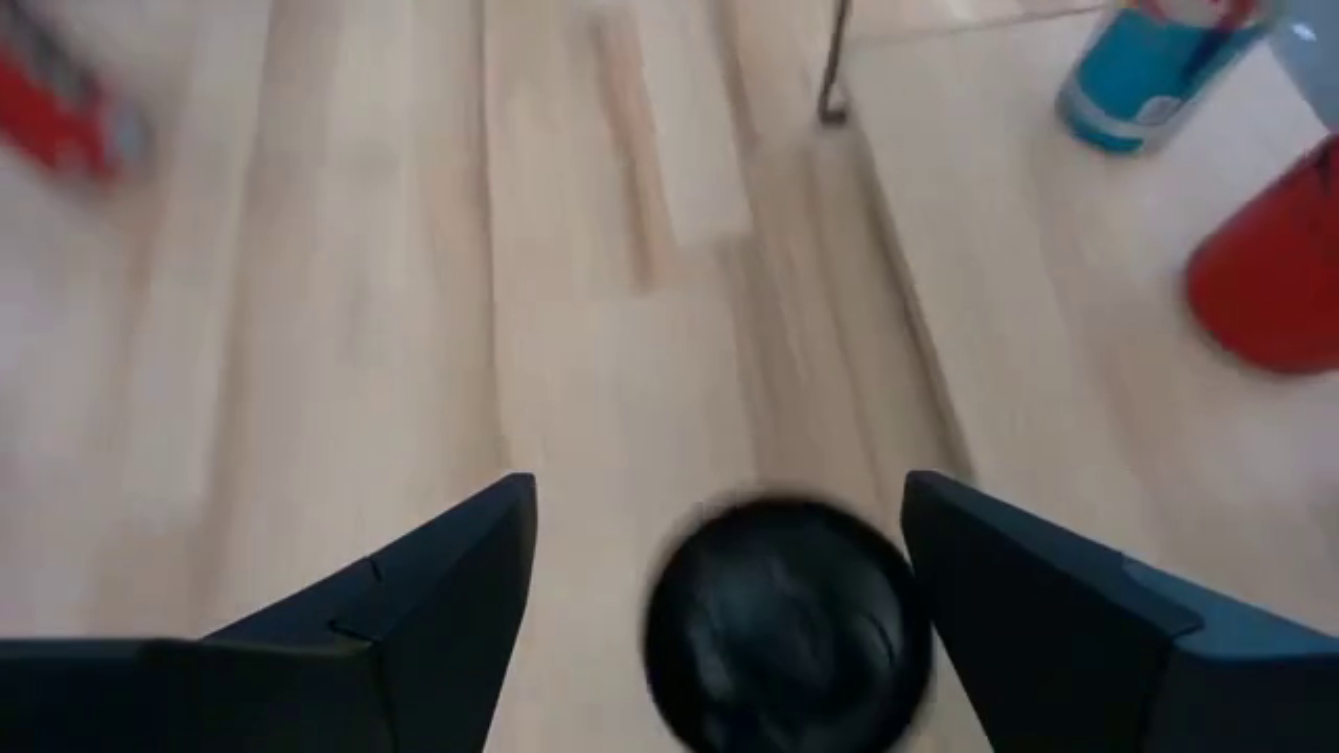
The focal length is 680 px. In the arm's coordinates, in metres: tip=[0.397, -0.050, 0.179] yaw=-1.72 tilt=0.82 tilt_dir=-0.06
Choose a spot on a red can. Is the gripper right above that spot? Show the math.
Red can: at (1262, 275)
Where the gripper would land: (728, 518)
Offset right in the image ≈ 0.182 m
Offset up in the image ≈ 0.100 m
Image right, in the arm's axes = (cos(yaw), sin(yaw)) = (cos(-1.72), sin(-1.72)) = (-0.149, -0.989)
Image up, in the arm's axes = (-sin(yaw), cos(yaw)) = (0.989, -0.149)
Move = offset right × image right + offset up × image up = 0.182 × (-0.149, -0.989) + 0.100 × (0.989, -0.149) = (0.072, -0.195) m
New position = tip + move = (0.397, -0.050) + (0.072, -0.195) = (0.469, -0.245) m
Length of the move = √(0.072² + (-0.195)²) = 0.208 m
Lined up (within 0.02 m)? 0.208 ≥ 0.02, so no
